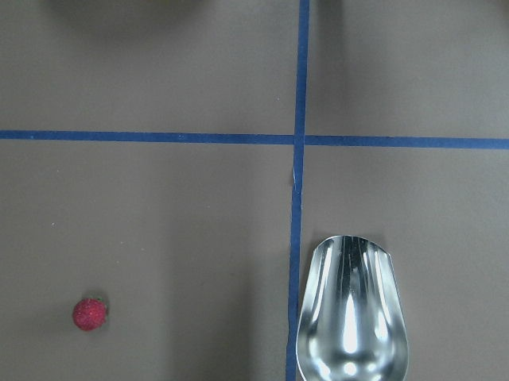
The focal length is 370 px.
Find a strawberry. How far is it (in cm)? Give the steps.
Position in the image: (88, 313)
Opposite edges: (89, 298), (89, 330)
Apparent size = 330 - 298 = 32 px
Real size: about 3.1 cm
Depth = focal length * real size / apparent size = 370 * 3.1 / 32 = 35.8 cm
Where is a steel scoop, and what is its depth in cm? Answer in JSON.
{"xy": [350, 317], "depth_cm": 33.9}
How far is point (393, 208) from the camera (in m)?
0.359
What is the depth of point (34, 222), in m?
0.395
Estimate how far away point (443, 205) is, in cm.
35.5
